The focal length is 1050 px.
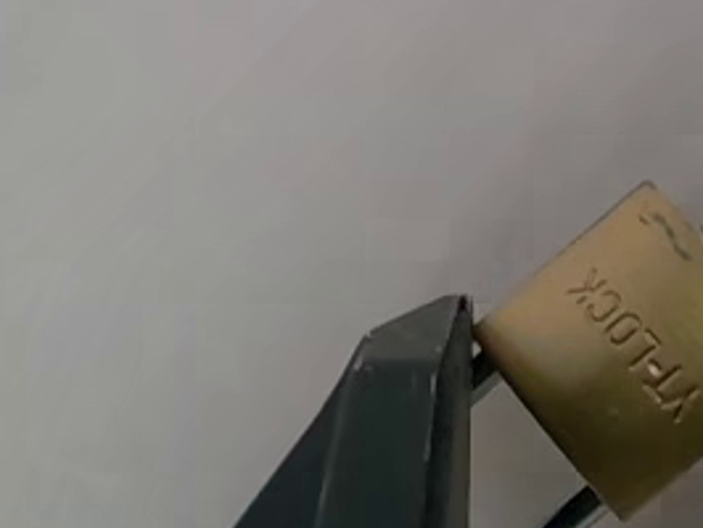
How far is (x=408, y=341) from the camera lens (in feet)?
0.300

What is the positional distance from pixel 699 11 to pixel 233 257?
61mm

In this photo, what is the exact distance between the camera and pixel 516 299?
0.327 ft

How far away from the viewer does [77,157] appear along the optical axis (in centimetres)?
13.5

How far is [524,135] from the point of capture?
0.115 metres

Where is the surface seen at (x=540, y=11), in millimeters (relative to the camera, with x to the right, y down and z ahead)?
(23, -30, 123)

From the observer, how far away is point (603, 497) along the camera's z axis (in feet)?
0.302

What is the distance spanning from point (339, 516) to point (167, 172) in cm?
7.1

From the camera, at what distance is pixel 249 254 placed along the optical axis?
0.406ft

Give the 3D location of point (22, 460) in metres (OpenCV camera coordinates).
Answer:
(-0.036, 0.022, 0.125)

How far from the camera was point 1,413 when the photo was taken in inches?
5.03

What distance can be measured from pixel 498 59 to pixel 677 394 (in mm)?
49

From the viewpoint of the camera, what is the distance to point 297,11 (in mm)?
133

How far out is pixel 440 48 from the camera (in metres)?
0.125

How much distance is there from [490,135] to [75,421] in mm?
57

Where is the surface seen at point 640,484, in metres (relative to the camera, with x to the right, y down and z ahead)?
(0.026, 0.020, 0.091)
